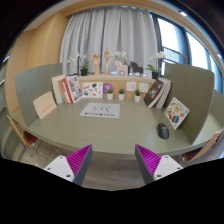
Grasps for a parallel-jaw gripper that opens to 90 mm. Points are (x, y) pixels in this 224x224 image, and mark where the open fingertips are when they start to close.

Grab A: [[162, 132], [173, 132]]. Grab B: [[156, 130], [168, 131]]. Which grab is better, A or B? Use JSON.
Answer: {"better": "B", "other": "finger_hits_object"}

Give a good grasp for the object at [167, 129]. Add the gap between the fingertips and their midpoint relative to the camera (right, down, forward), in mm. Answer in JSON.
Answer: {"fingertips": [[155, 129], [169, 131]], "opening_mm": 87, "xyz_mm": [267, 102, 398]}

